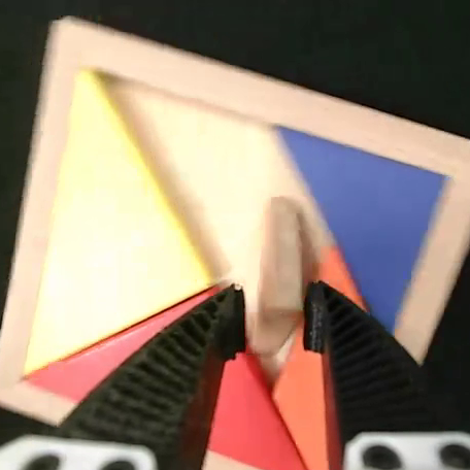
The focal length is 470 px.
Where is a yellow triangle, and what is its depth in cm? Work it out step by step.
Location: (122, 259)
Endpoints: (51, 221), (193, 246)
Size in the image = √((193 - 51)² + (246 - 221)²) = 144 px
Actual size ≈ 4.5 cm
Distance from the camera = focal length · actual size / size in the image = 470 · 4.5 / 144 = 14.7 cm
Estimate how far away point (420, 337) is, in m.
0.138
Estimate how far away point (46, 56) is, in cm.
13.9
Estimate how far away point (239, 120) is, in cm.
13.7
